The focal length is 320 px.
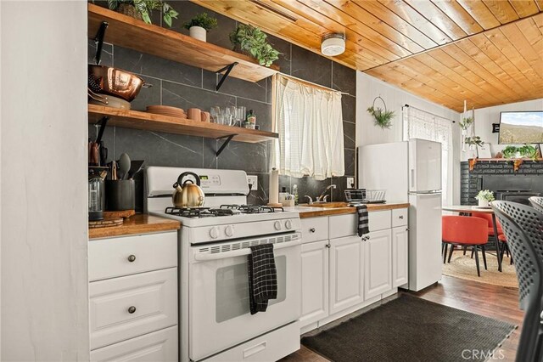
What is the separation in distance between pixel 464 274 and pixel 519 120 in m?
3.43

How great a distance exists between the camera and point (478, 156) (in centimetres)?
585

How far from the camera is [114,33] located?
191 centimetres

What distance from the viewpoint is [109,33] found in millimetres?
1912

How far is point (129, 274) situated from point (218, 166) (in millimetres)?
1224

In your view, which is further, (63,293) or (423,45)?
(423,45)

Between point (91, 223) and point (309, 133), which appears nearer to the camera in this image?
point (91, 223)

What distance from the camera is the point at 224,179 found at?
8.01ft

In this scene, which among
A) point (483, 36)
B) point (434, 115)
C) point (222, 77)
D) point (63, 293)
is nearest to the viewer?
point (63, 293)

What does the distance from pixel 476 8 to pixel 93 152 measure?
9.75 feet

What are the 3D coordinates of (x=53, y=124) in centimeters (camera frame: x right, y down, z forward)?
(-28, -7, 40)

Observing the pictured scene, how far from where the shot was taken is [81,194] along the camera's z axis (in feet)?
1.41

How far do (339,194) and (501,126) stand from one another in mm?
4104

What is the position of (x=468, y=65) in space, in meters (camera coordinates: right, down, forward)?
(2.31, -1.36, 3.75)

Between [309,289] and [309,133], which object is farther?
[309,133]

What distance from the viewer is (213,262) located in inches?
66.5

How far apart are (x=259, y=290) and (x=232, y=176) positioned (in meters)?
0.98

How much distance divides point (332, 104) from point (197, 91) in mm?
1627

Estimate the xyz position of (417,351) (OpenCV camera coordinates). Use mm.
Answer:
(968, 1131, 2125)

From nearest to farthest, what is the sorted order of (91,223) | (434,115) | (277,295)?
(91,223)
(277,295)
(434,115)

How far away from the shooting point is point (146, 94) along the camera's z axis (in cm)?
222

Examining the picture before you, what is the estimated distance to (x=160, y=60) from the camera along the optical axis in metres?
2.27

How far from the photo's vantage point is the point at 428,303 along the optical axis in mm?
2963
